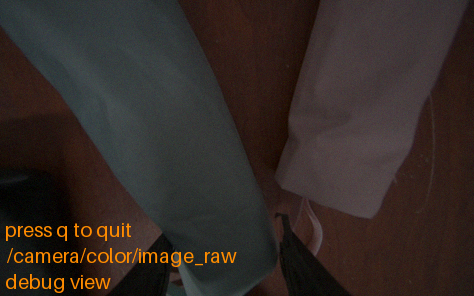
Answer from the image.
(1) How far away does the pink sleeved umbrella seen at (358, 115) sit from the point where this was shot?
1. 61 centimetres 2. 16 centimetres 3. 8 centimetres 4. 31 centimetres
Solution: 3
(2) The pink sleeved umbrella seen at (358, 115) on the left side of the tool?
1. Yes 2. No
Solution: 2
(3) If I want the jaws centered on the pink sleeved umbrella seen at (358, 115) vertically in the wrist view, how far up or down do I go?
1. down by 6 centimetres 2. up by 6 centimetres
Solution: 2
